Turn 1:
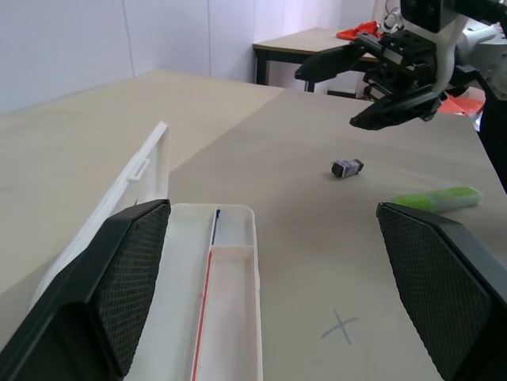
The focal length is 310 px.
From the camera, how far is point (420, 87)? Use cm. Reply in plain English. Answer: 26.6 centimeters or so.
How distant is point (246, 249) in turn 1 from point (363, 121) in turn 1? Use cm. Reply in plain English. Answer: About 14.9 centimeters apart.
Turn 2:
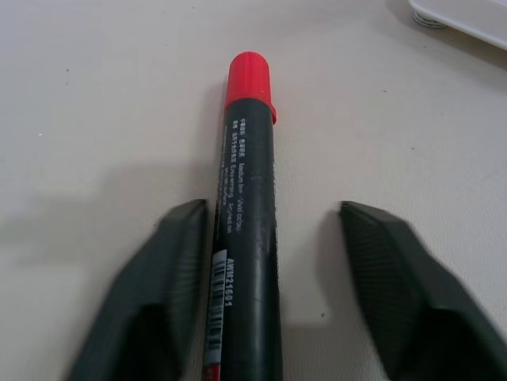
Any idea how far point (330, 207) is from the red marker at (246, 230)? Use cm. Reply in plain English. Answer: They're about 3.4 centimeters apart.
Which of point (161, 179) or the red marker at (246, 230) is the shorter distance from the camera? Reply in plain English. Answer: The red marker at (246, 230), I think.
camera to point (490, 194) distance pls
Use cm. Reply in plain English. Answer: Roughly 10.5 centimeters from the viewpoint.
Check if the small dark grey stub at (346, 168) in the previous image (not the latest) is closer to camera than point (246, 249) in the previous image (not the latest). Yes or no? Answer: no
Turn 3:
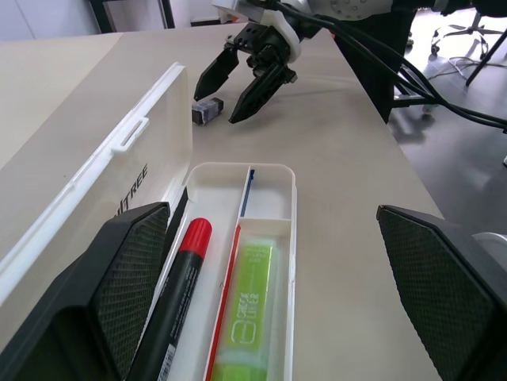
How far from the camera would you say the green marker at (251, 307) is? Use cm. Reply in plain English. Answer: About 15.5 centimeters from the camera.
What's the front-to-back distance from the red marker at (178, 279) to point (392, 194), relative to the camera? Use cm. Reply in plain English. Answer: Something like 5.8 centimeters.
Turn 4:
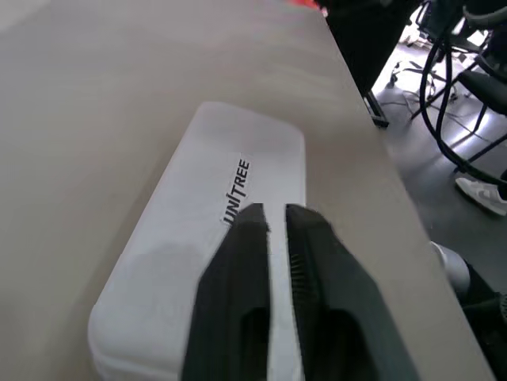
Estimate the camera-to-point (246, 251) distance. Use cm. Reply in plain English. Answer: 7.4 centimeters, roughly.
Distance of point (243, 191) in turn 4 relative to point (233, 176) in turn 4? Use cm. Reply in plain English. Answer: About 1.2 centimeters, straight-line.
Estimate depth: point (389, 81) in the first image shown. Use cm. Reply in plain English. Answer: Somewhere near 27.8 centimeters.
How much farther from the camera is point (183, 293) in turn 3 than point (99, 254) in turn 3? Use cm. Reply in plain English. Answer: 10.2 centimeters behind.
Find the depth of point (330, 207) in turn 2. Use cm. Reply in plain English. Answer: Roughly 10.3 centimeters.
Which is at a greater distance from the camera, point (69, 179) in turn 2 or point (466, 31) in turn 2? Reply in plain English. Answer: Point (466, 31) in turn 2.
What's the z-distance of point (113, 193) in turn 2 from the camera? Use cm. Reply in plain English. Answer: It's 10.8 centimeters away.
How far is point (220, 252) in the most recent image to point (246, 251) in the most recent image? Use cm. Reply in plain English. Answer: Somewhere around 0.7 centimeters.
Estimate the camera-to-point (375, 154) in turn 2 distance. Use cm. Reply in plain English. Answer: Approximately 11.4 centimeters.
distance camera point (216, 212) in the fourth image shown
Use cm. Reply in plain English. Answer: It's 15.4 centimeters away.
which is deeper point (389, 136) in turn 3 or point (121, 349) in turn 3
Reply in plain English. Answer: Looks like point (389, 136) in turn 3.
